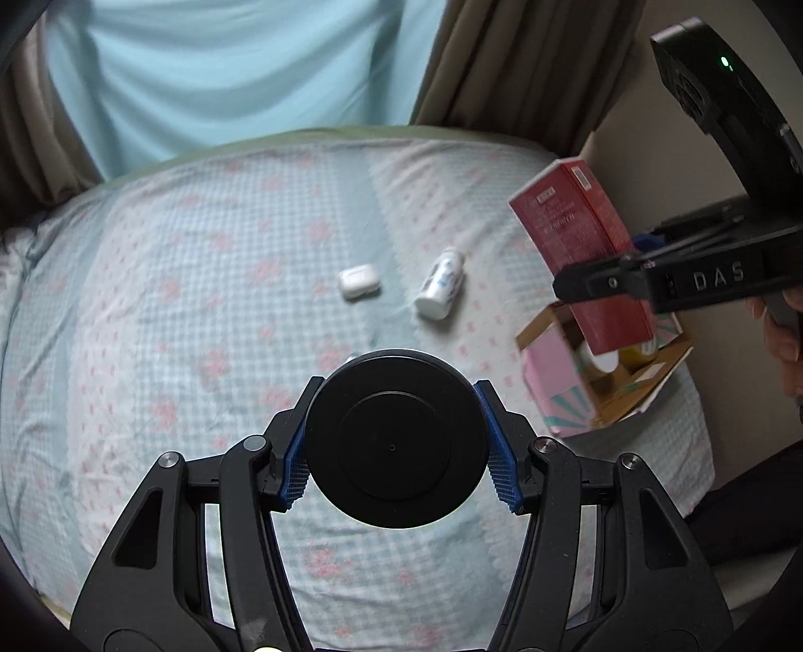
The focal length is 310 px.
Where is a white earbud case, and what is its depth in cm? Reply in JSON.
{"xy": [359, 281], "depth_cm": 42.9}
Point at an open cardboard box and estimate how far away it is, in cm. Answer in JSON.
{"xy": [603, 381], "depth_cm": 41.6}
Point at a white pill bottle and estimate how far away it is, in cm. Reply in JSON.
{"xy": [442, 291], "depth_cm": 40.9}
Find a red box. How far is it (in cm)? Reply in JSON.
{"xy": [577, 251], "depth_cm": 14.7}
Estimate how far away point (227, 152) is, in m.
0.548
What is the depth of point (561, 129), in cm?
77.3
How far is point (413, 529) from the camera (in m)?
0.288
